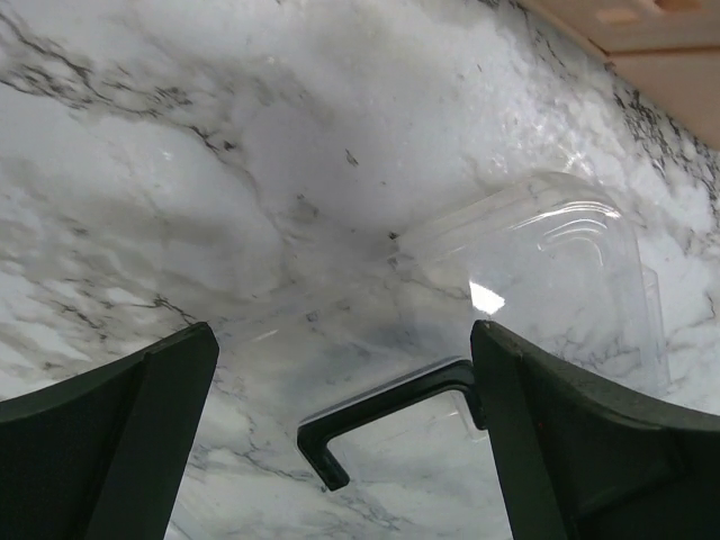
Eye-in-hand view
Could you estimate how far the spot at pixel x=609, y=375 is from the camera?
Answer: 21.0 cm.
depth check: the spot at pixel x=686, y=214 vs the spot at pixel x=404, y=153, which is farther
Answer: The spot at pixel x=686, y=214.
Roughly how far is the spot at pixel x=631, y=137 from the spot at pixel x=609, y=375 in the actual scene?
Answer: 11.2 cm.
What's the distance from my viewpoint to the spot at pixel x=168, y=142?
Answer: 14.3 cm.
